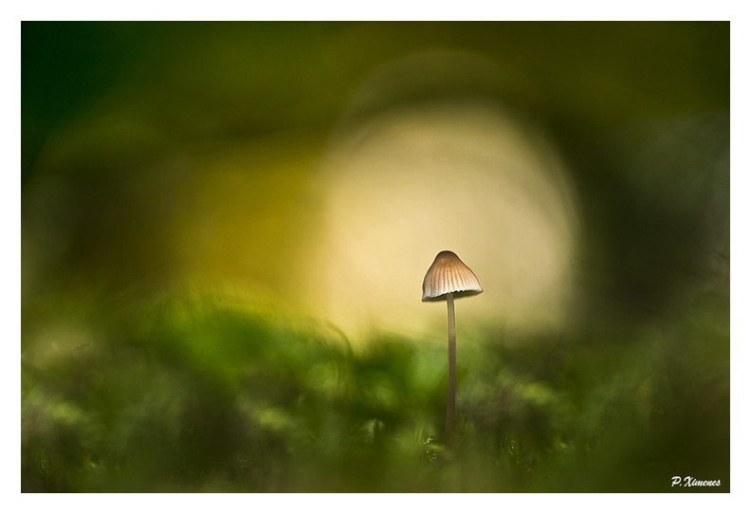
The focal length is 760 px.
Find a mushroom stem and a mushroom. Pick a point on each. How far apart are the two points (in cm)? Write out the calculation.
Mushroom stem: at (451, 371), depth ≈ 20.2 cm
Mushroom: at (450, 288), depth ≈ 19.4 cm
Offset across the image ≈ 2.2 cm
Depth offset = 20.2 - 19.4 = 0.8 cm
Distance = √(offset across the image² + depth offset²) = √(2.2² + 0.8²) = 2.3 cm
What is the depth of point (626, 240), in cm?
21.0
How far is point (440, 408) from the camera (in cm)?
20.3
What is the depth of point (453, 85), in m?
0.216
